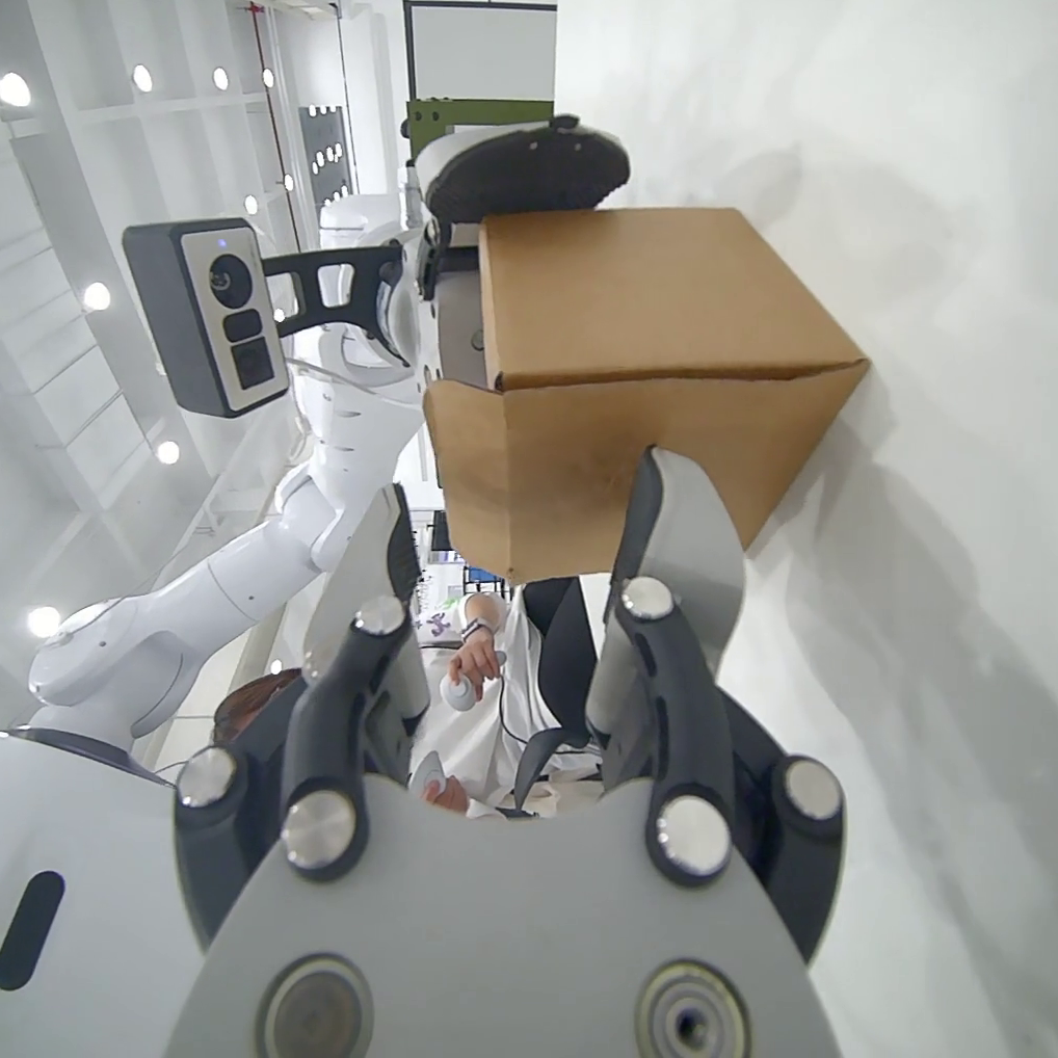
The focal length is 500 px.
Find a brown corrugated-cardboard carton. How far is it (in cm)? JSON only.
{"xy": [628, 327], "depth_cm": 11.0}
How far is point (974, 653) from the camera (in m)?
0.078
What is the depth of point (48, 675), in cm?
43.2
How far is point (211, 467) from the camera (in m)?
5.265
